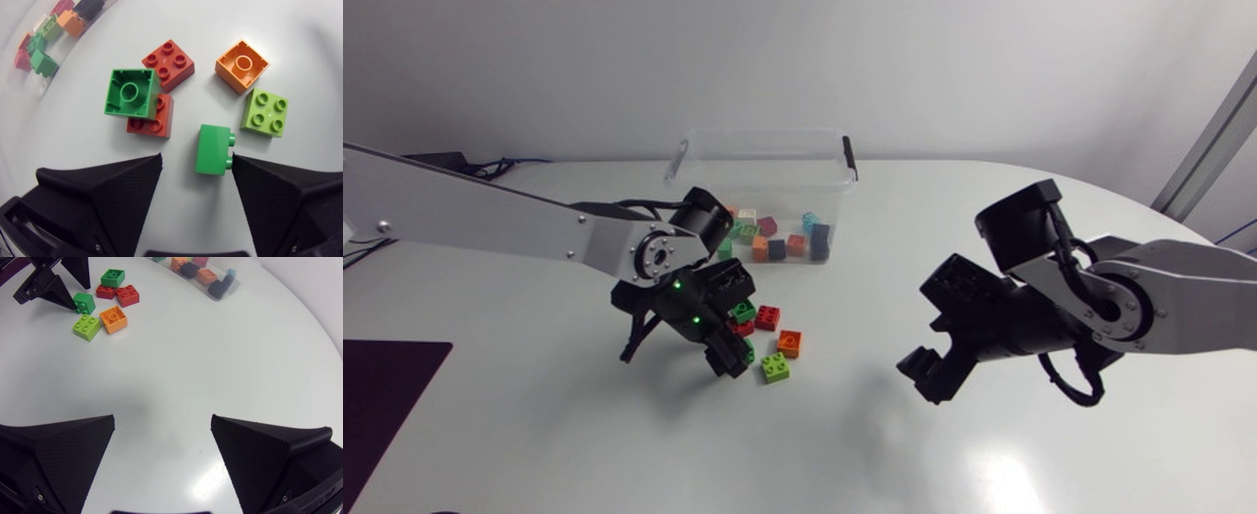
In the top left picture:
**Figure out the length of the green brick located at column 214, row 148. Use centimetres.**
3.2

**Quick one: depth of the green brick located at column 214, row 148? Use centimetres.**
10.2

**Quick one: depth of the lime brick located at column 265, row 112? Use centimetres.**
11.7

